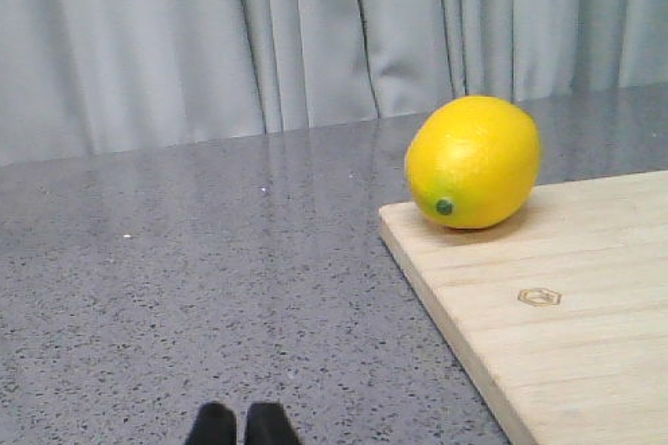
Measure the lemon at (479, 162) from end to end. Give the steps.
True span ≈ 6.6 cm
Endpoints: (405, 162), (539, 162)
Span in the image = 539 - 405 = 134 px
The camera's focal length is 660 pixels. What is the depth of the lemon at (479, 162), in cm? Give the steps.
Distance = focal length × true span / span in the image = 660 × 6.6 / 134 = 32.5 cm
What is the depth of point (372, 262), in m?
0.38
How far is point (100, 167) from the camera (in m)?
0.68
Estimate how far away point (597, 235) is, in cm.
33.5
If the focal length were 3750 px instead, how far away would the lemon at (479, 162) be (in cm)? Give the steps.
Distance = focal length × true span / span in the image = 3750 × 6.6 / 134 = 184.7 cm
